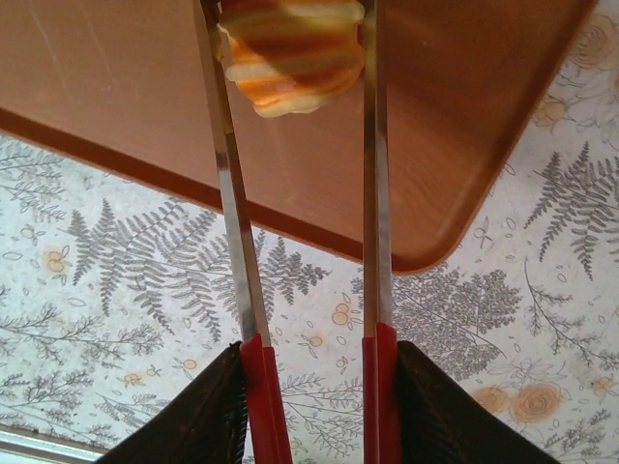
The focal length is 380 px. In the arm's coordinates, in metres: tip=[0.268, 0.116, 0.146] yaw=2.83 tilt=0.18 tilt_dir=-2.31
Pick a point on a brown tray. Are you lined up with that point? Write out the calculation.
Brown tray: pixel (464, 116)
Where the gripper would land: (299, 222)
Error right in the picture ≈ 0.094 m
Error up in the picture ≈ 0.059 m
Picture right, in the arm's axes = (cos(yaw), sin(yaw)) = (cos(2.83), sin(2.83)) = (-0.952, 0.307)
Picture up, in the arm's axes = (-sin(yaw), cos(yaw)) = (-0.307, -0.952)
Move = error right × picture right + error up × picture up = 0.094 × (-0.952, 0.307) + 0.059 × (-0.307, -0.952) = (-0.108, -0.027) m
New position = tip + move = (0.268, 0.116) + (-0.108, -0.027) = (0.160, 0.089) m
Length of the move = √((-0.108)² + (-0.027)²) = 0.111 m
Lined up (within 0.02 m)? 0.111 ≥ 0.02, so no
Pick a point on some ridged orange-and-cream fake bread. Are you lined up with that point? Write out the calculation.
Ridged orange-and-cream fake bread: pixel (291, 43)
Where the gripper would land: (299, 222)
Error right in the picture ≈ -0.002 m
Error up in the picture ≈ 0.085 m
Picture right, in the arm's axes = (cos(yaw), sin(yaw)) = (cos(2.83), sin(2.83)) = (-0.952, 0.307)
Picture up, in the arm's axes = (-sin(yaw), cos(yaw)) = (-0.307, -0.952)
Move = error right × picture right + error up × picture up = -0.002 × (-0.952, 0.307) + 0.085 × (-0.307, -0.952) = (-0.024, -0.082) m
New position = tip + move = (0.268, 0.116) + (-0.024, -0.082) = (0.244, 0.034) m
Length of the move = √((-0.024)² + (-0.082)²) = 0.085 m
Lined up (within 0.02 m)? 0.085 ≥ 0.02, so no
